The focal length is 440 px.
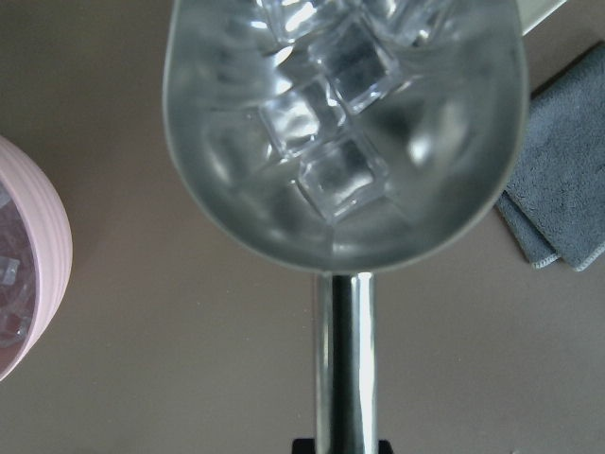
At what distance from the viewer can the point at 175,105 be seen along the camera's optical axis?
13.5 centimetres

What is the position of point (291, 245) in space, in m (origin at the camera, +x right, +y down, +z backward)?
(-0.003, 0.006, -0.125)

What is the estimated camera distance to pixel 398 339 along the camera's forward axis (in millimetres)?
355

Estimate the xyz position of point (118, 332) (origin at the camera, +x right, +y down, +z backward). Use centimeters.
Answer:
(-15.7, 9.1, -37.0)

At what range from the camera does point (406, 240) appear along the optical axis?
5.01 inches

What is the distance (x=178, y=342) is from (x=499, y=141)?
0.289 meters

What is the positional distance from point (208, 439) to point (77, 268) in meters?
0.187

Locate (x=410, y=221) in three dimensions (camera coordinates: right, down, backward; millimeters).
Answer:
(32, -1, -129)

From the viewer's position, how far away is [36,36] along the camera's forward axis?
0.323 meters

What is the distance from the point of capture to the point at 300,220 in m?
0.129

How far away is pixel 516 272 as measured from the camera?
0.338 m

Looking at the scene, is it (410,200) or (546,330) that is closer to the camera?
(410,200)

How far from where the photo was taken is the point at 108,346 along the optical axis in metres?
0.374

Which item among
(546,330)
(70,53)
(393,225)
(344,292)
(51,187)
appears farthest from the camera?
(546,330)

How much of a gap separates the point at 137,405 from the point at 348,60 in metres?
0.364

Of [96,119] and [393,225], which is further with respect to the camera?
[96,119]

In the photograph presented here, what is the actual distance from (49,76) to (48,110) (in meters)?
0.025

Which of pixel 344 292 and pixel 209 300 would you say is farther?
pixel 209 300

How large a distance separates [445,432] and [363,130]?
1.083 ft

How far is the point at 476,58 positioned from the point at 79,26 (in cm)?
29.9

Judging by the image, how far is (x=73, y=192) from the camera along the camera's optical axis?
0.347 m

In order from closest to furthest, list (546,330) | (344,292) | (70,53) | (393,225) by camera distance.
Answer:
(344,292)
(393,225)
(70,53)
(546,330)

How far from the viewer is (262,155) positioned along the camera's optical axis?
13.5 cm
